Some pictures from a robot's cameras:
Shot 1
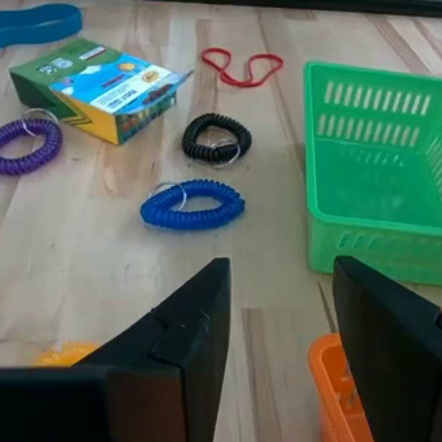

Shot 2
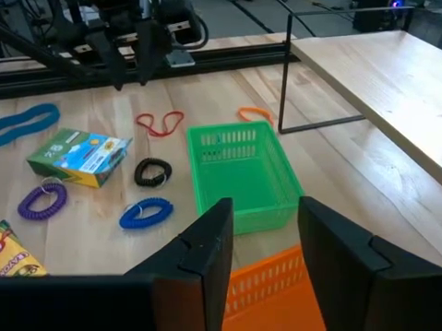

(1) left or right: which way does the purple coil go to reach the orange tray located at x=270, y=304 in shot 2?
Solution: right
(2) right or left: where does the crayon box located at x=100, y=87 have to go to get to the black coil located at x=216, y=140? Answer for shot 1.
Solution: right
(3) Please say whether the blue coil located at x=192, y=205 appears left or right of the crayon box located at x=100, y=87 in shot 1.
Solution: right
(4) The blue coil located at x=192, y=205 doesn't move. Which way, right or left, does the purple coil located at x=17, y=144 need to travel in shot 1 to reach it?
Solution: right
